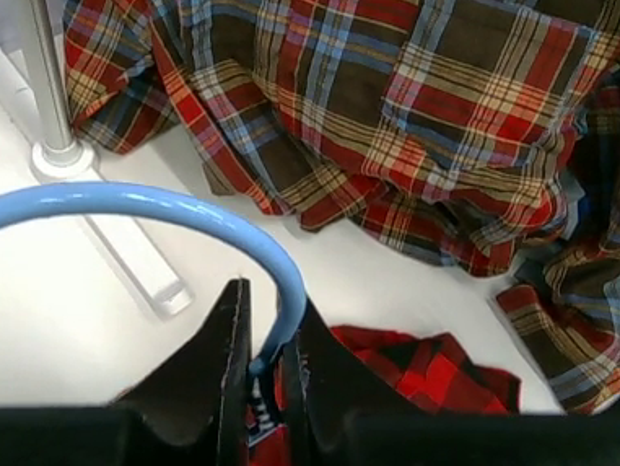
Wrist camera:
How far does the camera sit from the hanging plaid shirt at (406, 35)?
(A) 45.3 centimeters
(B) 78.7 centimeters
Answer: A
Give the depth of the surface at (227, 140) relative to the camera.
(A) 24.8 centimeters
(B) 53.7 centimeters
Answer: B
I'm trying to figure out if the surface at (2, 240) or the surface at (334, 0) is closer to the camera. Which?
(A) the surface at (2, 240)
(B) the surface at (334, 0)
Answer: B
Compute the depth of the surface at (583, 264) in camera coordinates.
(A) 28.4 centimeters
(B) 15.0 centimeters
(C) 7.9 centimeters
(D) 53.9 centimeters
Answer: D
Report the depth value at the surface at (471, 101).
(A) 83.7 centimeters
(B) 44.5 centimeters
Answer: B
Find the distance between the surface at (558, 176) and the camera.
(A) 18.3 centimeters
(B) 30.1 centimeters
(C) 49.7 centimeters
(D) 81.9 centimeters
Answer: C
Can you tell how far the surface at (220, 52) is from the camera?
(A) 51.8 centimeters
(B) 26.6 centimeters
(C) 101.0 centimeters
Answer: A
